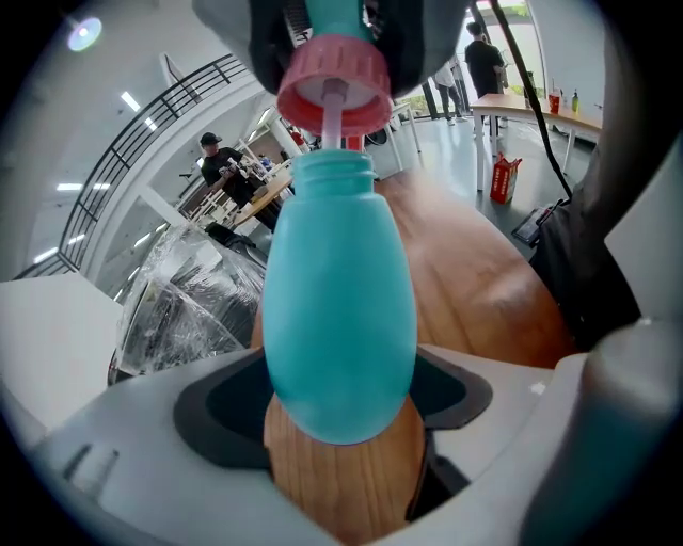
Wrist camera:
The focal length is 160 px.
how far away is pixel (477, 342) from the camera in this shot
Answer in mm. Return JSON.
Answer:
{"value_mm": 163}
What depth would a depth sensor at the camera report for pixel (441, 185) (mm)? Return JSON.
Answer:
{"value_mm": 358}
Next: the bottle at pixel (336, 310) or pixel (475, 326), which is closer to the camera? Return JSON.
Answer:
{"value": "bottle at pixel (336, 310)"}
